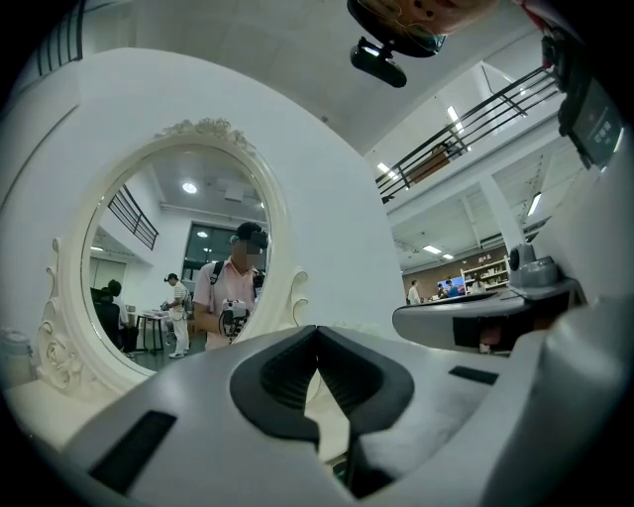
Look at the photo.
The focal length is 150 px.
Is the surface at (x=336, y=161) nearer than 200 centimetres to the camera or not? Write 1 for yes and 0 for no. 1
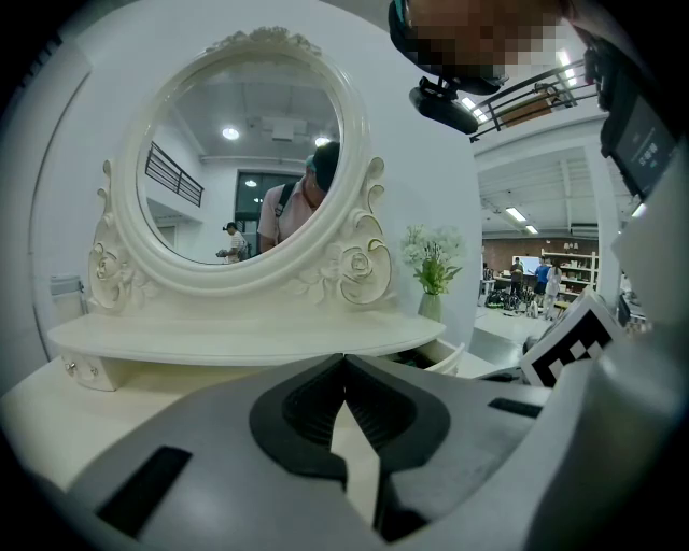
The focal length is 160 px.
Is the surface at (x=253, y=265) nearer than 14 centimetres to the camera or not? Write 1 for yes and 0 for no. 0
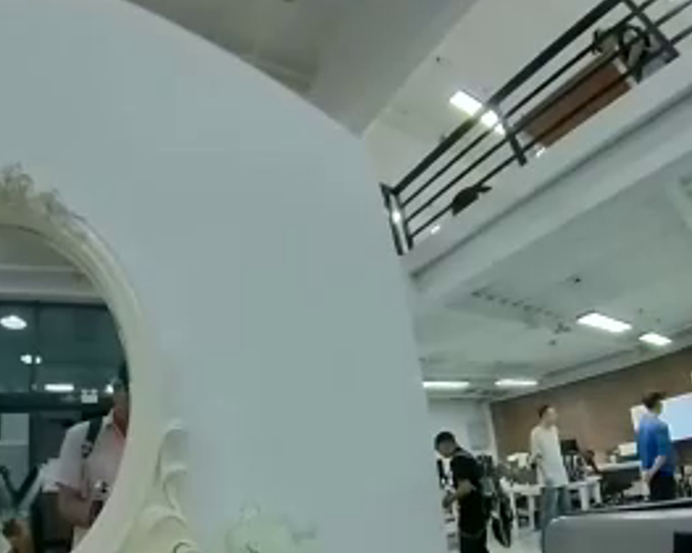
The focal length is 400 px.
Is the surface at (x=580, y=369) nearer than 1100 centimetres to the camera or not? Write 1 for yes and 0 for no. 1
